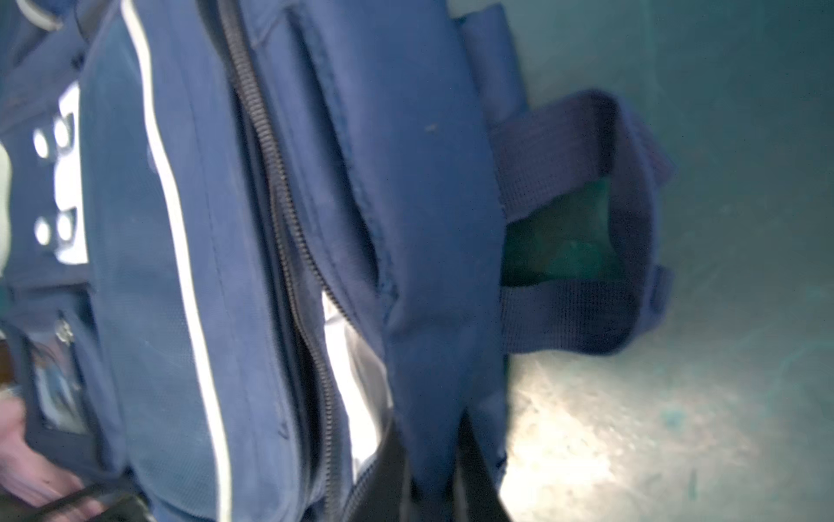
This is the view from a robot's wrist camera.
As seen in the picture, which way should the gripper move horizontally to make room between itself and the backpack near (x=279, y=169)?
right
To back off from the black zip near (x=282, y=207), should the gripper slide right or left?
right
